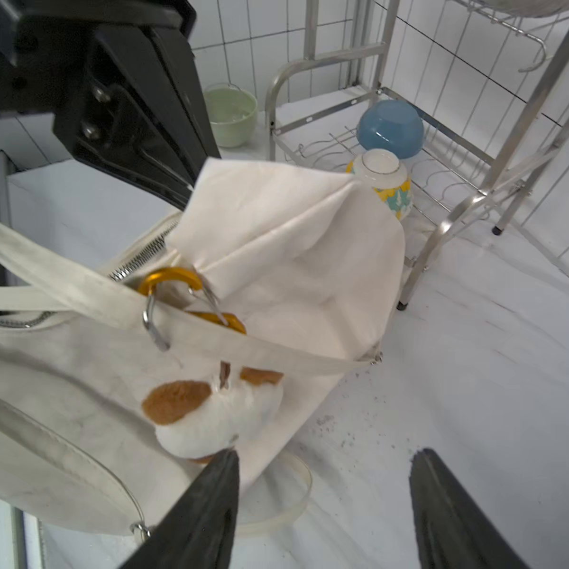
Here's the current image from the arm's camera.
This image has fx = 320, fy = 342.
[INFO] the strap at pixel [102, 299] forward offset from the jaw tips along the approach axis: 3.2 centimetres
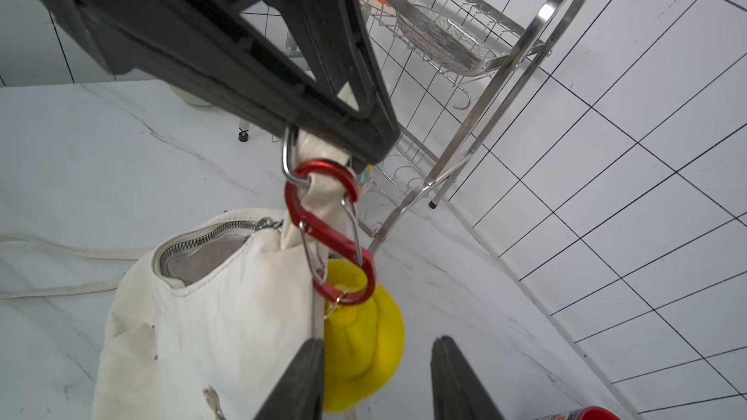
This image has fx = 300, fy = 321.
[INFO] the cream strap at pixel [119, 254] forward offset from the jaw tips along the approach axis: 22.0 centimetres
